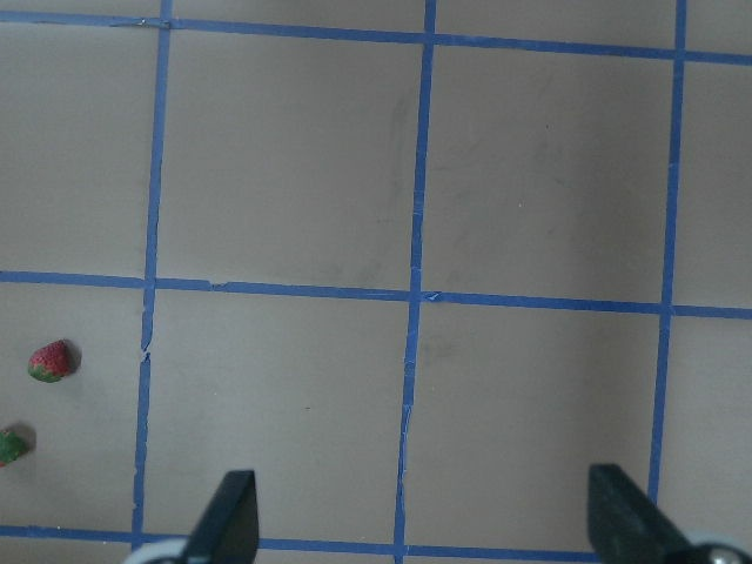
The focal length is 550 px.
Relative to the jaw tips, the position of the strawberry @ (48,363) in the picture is higher.
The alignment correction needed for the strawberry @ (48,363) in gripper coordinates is 301 mm to the left and 44 mm down.
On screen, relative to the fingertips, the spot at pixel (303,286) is higher.
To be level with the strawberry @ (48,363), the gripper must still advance 305 mm.
